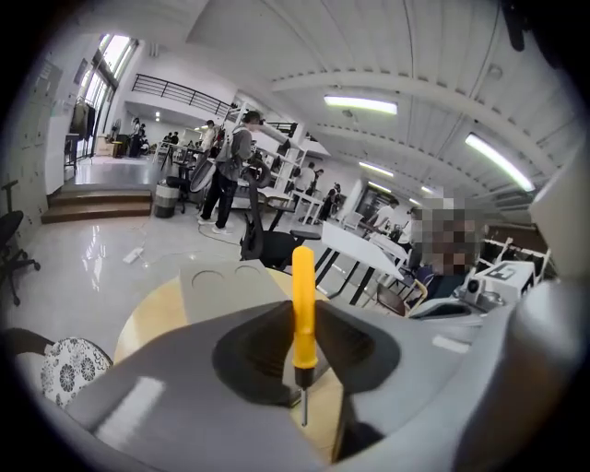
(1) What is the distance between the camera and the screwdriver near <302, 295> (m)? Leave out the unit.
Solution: 0.105
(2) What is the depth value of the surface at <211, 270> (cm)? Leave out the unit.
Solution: 31.7
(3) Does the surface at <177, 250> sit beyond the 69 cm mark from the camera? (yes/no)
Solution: yes
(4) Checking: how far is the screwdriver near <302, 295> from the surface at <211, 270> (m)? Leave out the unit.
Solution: 0.315
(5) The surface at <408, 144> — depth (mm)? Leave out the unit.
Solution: 2325
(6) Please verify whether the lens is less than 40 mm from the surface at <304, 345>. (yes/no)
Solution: no
